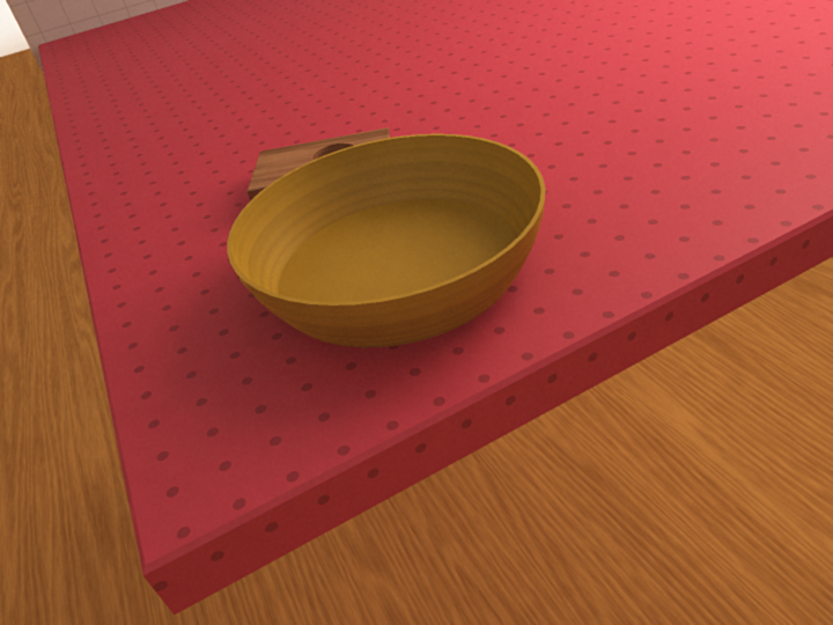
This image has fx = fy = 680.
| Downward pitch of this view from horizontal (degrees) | 38 deg |
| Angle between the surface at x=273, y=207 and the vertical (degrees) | 16 deg |
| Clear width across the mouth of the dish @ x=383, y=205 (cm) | 14.4 cm |
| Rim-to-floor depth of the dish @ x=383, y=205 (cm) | 3.2 cm |
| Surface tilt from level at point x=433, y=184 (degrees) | 62 deg |
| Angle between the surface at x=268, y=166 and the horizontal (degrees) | 0 deg |
